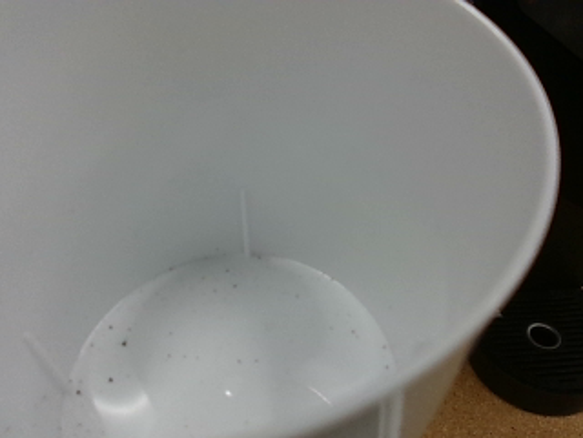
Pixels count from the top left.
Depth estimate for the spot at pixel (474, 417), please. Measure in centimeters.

~44.2 centimeters

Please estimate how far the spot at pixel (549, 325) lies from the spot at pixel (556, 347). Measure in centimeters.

~2.3 centimeters

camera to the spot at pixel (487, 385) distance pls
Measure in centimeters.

~46.2 centimeters

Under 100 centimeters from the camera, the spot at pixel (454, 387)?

yes

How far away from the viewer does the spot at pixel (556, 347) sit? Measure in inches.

~18.2 inches

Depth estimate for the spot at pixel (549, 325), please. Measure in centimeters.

~48.0 centimeters

